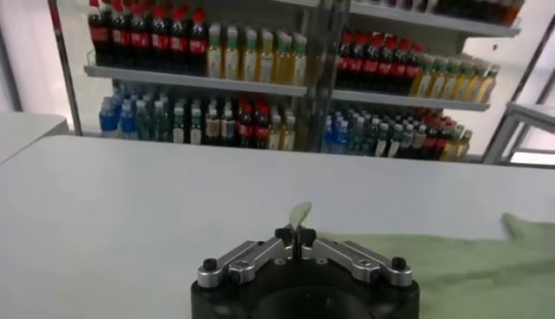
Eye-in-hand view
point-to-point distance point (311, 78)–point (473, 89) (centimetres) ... 83.3
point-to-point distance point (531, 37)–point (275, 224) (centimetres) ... 190.3
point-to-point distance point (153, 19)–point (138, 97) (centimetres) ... 33.7
